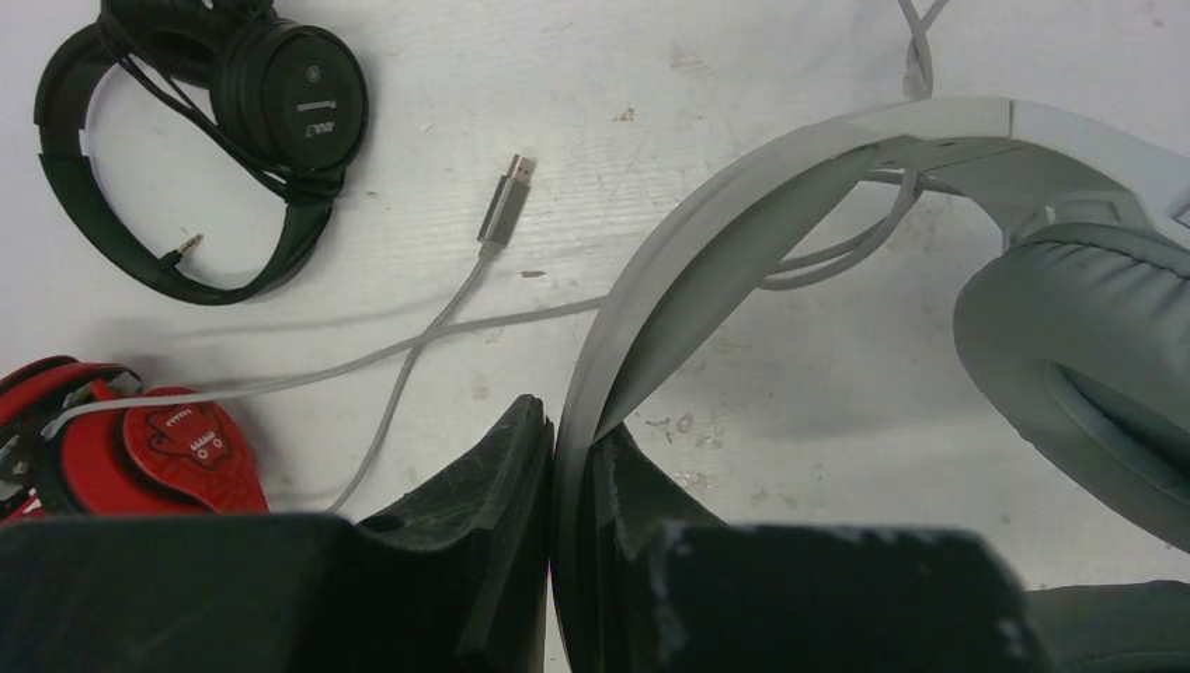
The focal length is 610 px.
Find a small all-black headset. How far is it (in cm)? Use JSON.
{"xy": [278, 70], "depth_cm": 25.9}
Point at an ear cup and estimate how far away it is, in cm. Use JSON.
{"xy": [1072, 311], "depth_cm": 13.1}
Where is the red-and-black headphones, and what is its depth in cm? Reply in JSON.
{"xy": [155, 459], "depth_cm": 28.8}
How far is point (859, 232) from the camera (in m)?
0.30
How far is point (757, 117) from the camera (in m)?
0.29
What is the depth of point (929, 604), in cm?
3.1
